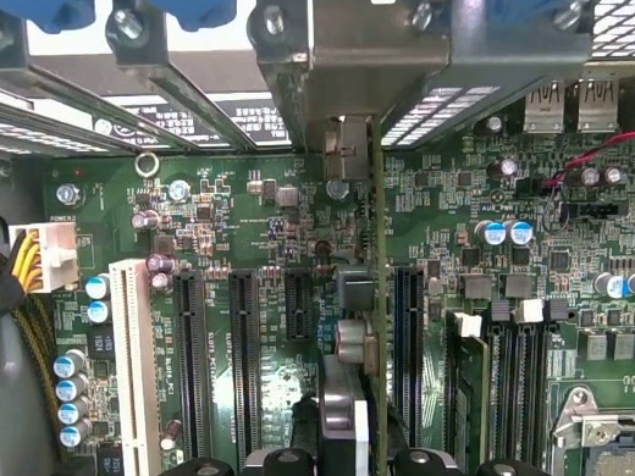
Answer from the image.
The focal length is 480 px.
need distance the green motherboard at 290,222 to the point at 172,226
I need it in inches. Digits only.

1.7

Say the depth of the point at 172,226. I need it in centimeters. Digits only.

17.9

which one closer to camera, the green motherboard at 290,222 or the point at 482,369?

point at 482,369

